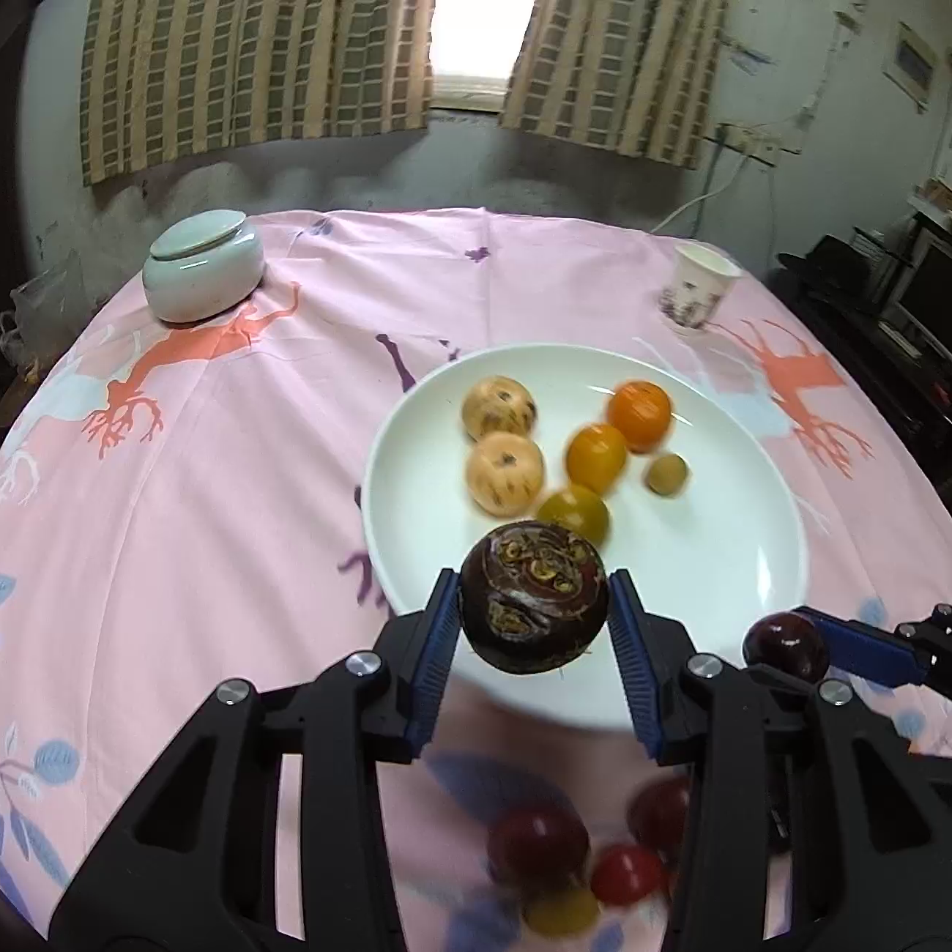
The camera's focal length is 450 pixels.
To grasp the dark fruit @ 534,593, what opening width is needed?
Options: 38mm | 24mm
38mm

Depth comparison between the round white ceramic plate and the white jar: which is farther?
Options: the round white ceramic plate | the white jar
the white jar

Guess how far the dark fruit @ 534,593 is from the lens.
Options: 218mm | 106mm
106mm

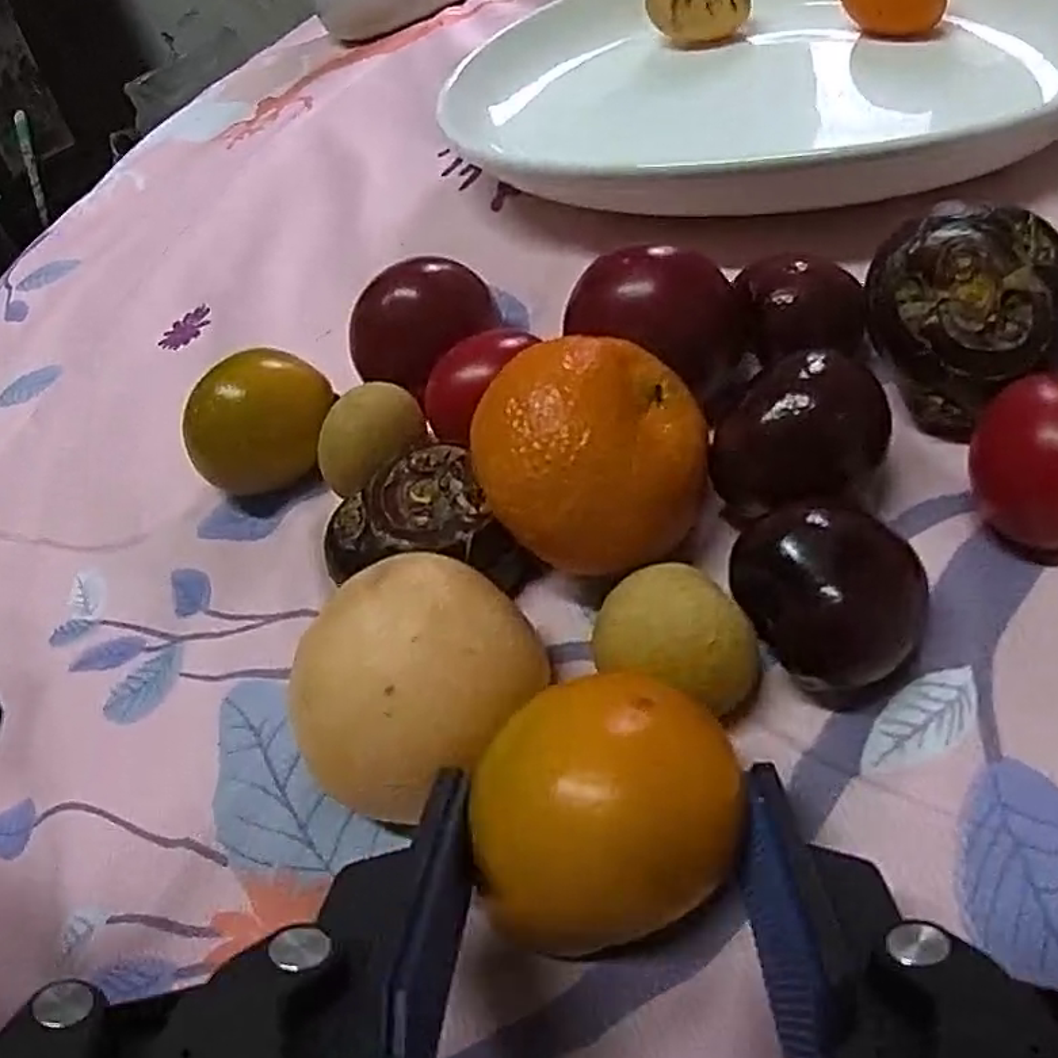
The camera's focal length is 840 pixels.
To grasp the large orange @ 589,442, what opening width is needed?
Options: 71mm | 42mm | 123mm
42mm

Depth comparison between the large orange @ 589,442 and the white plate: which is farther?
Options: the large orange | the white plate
the white plate

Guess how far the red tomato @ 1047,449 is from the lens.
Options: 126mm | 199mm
126mm

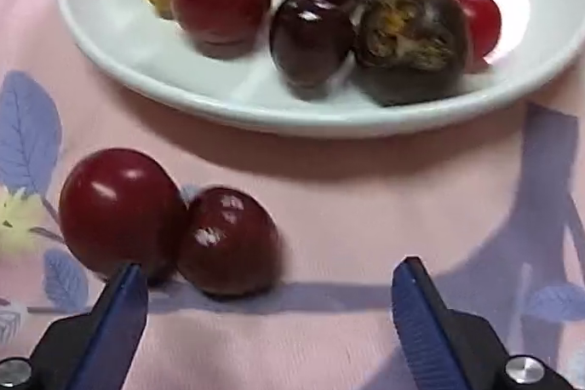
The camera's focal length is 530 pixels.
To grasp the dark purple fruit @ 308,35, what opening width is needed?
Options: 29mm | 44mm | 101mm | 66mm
29mm

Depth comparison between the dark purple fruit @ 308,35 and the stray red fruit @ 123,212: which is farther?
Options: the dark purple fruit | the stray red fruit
the dark purple fruit

